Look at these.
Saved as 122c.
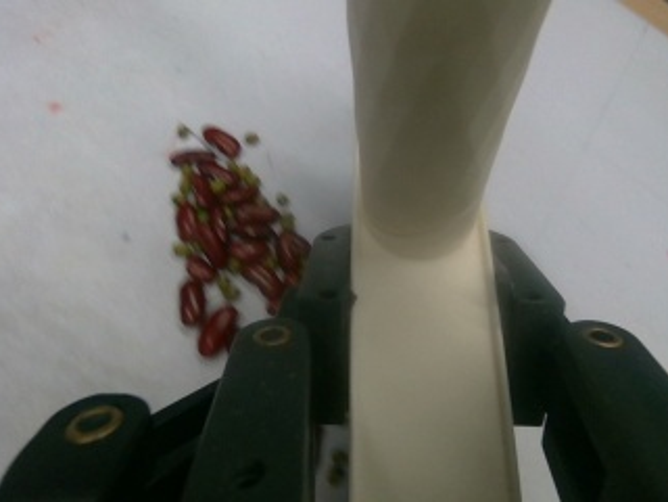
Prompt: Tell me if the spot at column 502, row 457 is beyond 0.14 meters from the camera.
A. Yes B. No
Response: B.

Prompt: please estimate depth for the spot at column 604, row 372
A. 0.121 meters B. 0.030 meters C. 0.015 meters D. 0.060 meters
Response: D.

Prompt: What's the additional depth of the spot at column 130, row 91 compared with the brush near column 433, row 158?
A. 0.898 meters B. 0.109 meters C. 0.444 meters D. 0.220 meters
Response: B.

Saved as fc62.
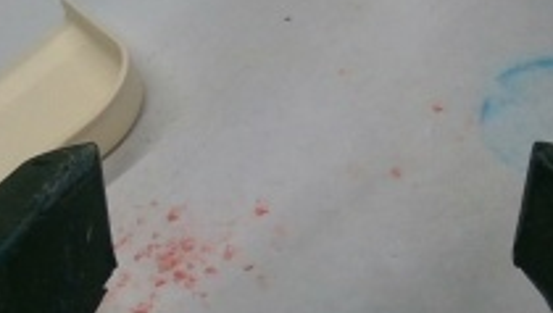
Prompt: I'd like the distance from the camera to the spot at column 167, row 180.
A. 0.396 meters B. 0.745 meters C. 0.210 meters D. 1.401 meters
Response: C.

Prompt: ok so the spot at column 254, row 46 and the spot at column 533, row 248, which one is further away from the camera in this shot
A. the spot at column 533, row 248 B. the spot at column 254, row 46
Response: B.

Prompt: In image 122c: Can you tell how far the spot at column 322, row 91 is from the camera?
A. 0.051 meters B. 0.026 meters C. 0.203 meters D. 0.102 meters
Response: C.

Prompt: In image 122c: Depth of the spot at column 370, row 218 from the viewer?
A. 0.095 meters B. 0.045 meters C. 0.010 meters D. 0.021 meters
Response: A.

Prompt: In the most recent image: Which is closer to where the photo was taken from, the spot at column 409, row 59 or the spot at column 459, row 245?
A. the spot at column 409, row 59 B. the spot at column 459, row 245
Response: B.

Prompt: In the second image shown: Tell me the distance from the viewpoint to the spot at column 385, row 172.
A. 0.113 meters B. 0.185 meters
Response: B.

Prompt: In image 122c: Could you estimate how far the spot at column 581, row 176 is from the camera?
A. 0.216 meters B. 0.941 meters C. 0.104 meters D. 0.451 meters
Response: A.

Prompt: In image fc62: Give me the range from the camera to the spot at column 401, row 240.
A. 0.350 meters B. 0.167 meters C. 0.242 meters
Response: B.

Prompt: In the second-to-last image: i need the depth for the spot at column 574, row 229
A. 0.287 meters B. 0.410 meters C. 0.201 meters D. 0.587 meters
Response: C.

